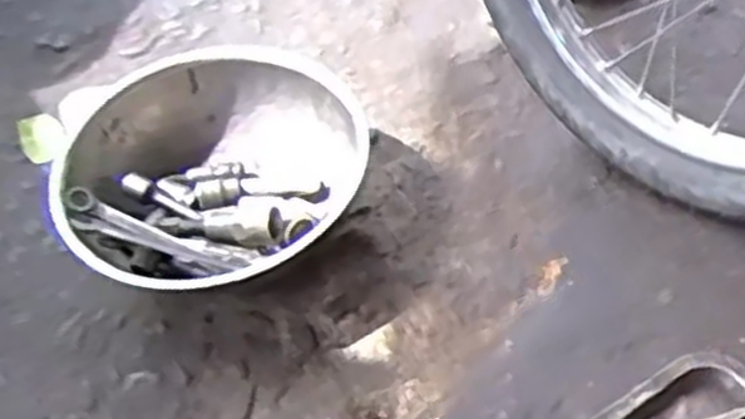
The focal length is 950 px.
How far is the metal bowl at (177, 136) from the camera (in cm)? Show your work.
Edges: (49, 173), (367, 171)
Actual size ≈ 28.3 cm
Size in the image = √((367 - 49)² + (173 - 171)²) = 318 px
Depth = focal length · actual size / size in the image = 950 · 28.3 / 318 = 84.5 cm
